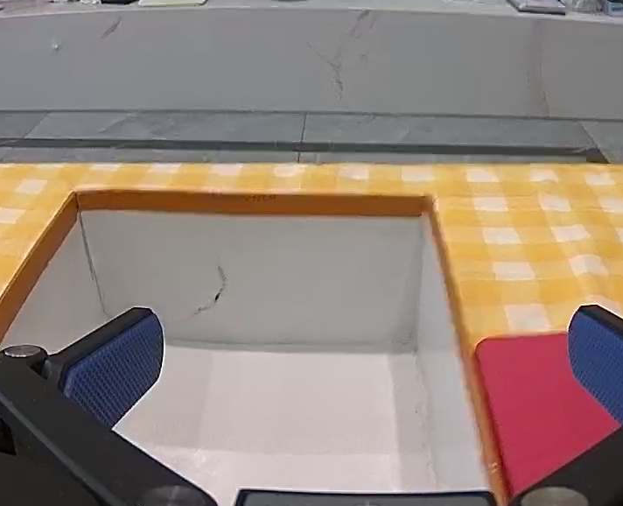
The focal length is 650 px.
Estimate how far from the lens pixel <115, 118> is.
1.66 meters

From where the camera is, is pixel <599, 148> the more distant one compared to pixel <444, 351>?
yes

What's farther from the viewpoint: pixel <309, 67> or pixel <405, 253>?
pixel <309, 67>

Is it pixel <233, 387> or pixel <220, 34> that's farther from the camera?
pixel <220, 34>

How far is pixel <309, 67> to pixel <599, 148>?
0.76 meters

Pixel <444, 351> to pixel <405, 253>, how far?
0.09 meters

